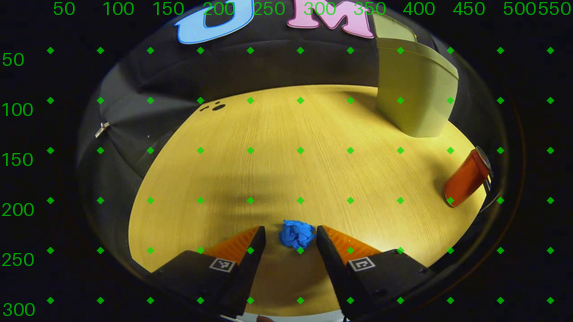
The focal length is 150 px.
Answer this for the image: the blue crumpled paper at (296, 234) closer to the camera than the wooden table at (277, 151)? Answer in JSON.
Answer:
{"result": true}
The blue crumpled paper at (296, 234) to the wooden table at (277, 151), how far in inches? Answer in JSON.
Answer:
{"result_in": 6.4}
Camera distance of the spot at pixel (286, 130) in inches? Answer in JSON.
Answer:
{"result_in": 11.6}
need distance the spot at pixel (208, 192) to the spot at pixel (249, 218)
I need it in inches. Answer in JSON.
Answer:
{"result_in": 3.5}
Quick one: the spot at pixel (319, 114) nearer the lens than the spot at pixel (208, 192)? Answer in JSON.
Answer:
{"result": false}
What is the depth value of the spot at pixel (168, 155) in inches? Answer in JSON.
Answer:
{"result_in": 11.2}
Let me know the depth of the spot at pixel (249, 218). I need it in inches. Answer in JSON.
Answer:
{"result_in": 6.7}
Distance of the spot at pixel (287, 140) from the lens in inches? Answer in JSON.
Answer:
{"result_in": 10.7}
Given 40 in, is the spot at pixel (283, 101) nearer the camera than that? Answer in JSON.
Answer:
{"result": true}
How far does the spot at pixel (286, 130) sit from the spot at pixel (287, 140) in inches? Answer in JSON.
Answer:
{"result_in": 1.5}
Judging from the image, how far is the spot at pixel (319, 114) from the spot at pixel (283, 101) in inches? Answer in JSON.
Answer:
{"result_in": 5.6}
